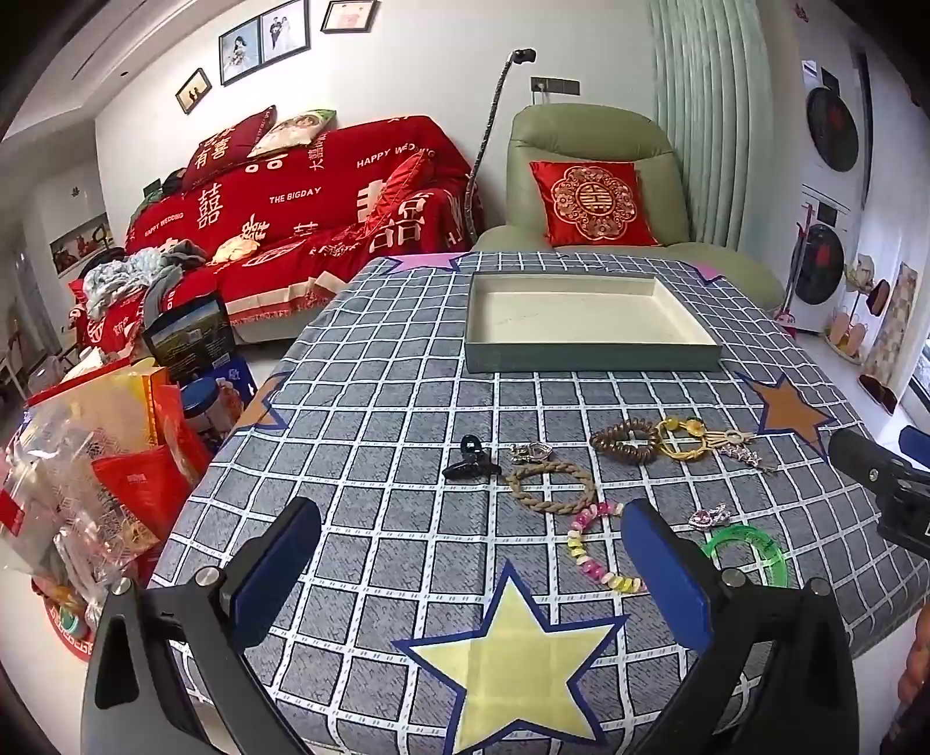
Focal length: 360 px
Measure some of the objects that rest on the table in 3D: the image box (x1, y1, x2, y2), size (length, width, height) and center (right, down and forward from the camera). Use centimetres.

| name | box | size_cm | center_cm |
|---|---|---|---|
| black hair clip | [442, 435, 502, 480] | [4.0, 2.2, 2.0] | [0.5, 6.0, 26.0] |
| brown coil hair tie | [589, 418, 661, 465] | [5.8, 3.7, 1.7] | [12.9, 5.2, 26.0] |

